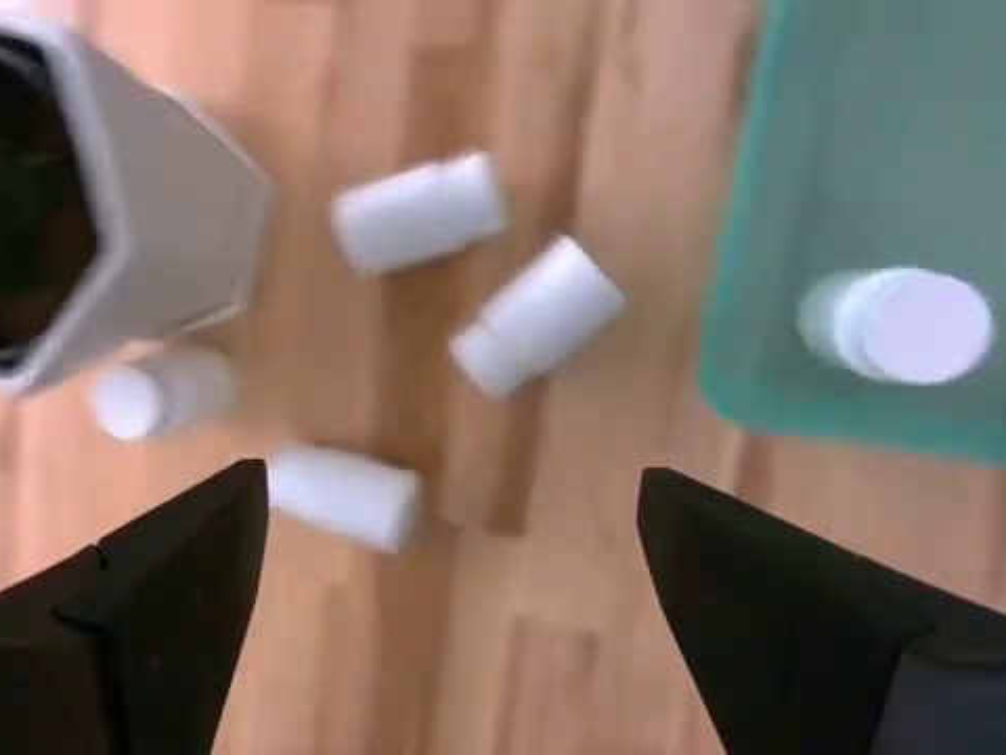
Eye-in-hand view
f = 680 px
If one sentence says the green basket @ (x=908, y=87) is not left of centre and another says the green basket @ (x=908, y=87) is not right of centre, which sentence is wrong, the first or the second?
1. the first
2. the second
2
Would the right arm have the shorter reach to the white hexagonal pot @ (x=177, y=187), if arms stood at the photo's left and right edges?
1. no
2. yes
1
